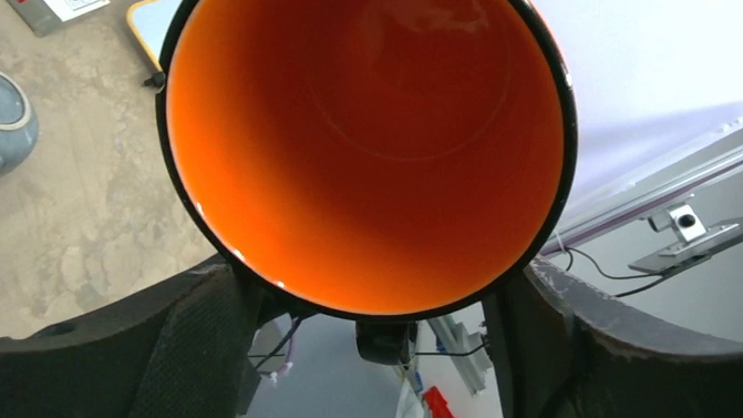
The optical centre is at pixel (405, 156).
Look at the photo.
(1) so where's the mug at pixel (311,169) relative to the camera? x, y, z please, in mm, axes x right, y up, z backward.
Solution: [-27, -4, -137]
